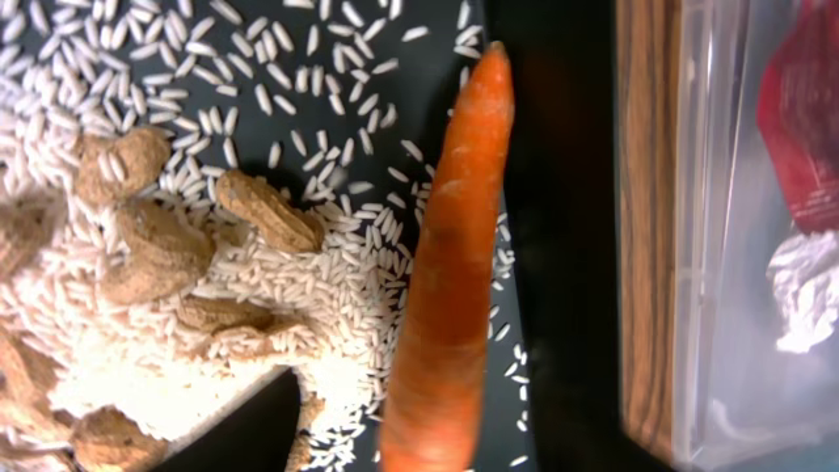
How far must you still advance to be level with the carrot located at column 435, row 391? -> 1.4 cm
